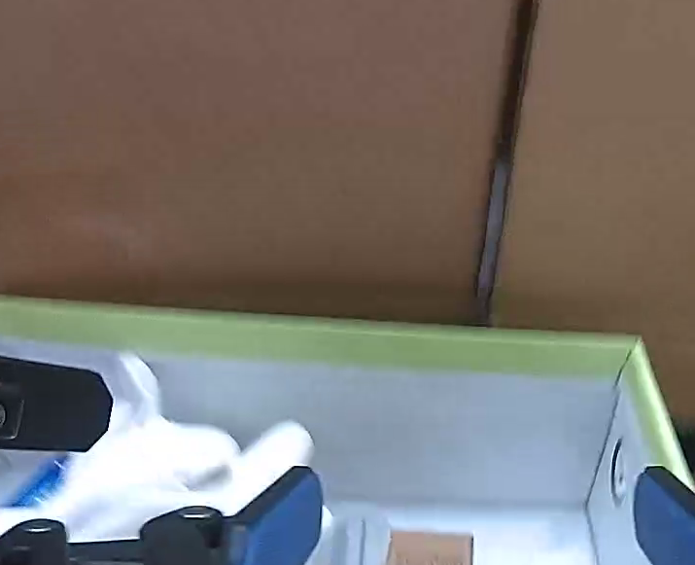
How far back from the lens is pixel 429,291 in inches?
10.9 inches.

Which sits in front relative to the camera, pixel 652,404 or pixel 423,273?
Pixel 652,404.

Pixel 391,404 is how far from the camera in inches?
10.3 inches.

